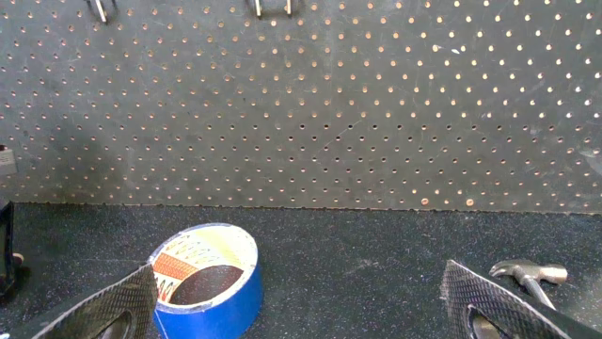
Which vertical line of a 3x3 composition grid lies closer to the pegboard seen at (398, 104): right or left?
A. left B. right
B
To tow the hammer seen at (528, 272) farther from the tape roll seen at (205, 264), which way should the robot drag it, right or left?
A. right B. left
A
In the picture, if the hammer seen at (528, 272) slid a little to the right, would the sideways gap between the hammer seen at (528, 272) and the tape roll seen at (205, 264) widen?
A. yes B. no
A
